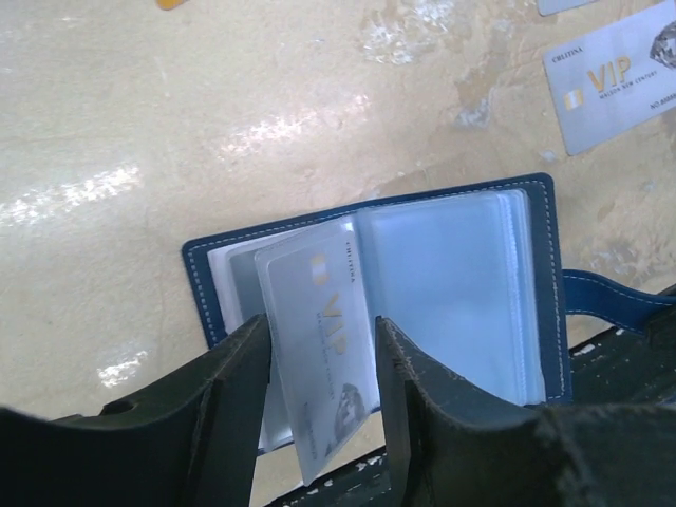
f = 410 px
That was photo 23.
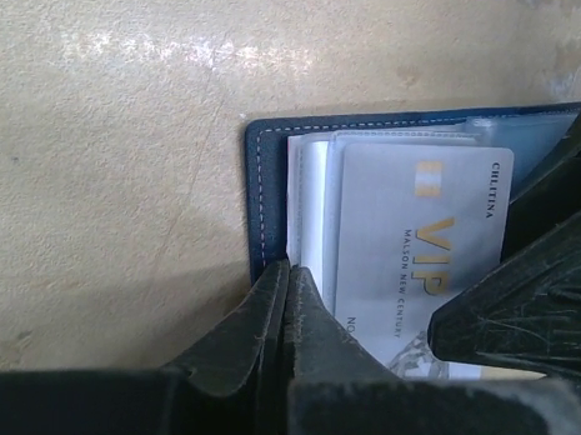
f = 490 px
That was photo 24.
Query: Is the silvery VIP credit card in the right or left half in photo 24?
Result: Right.
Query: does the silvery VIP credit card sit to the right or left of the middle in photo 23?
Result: Right.
